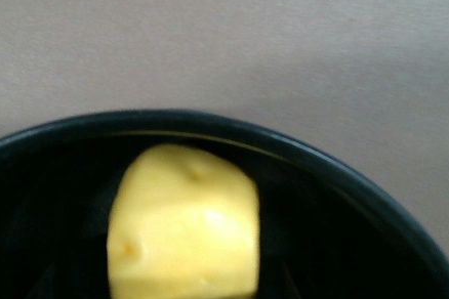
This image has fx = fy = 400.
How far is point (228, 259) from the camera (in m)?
0.12
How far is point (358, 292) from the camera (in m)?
0.15
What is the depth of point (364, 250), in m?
0.15
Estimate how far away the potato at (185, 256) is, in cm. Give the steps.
True size ≈ 4.9 cm
Endpoints: (107, 256), (259, 256)
Size in the image = 259 − 107 = 152 px
Distance from the camera = focal length × true size ÷ size in the image = 400 × 4.9 ÷ 152 = 12.9 cm
